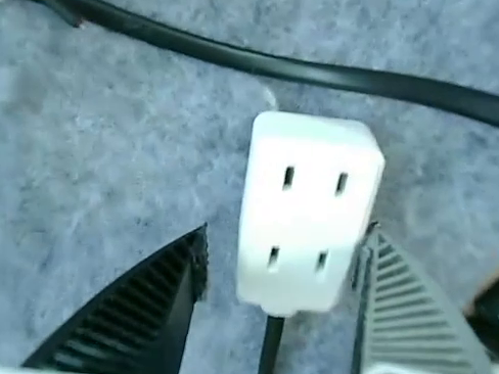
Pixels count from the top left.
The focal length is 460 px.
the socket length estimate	0.053 meters
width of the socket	0.030 meters
